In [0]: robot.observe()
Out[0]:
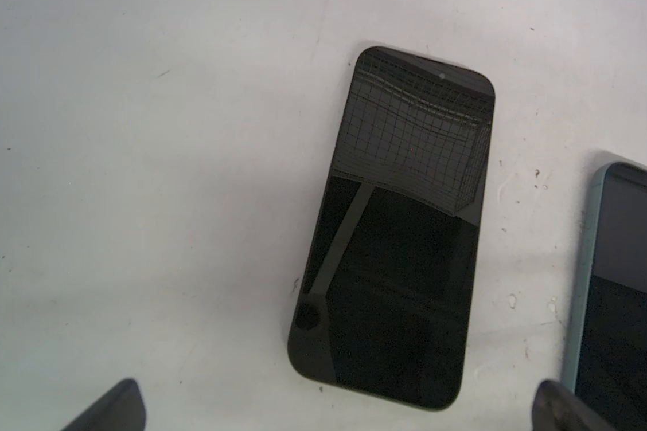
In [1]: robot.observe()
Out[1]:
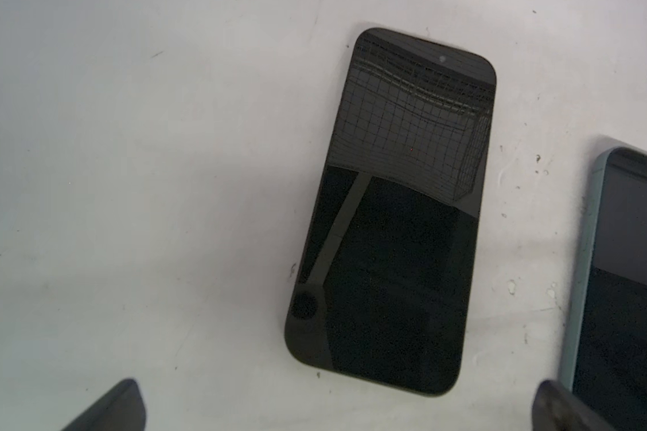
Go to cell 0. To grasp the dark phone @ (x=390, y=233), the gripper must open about 73mm.
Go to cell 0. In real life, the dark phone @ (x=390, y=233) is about 149mm long.
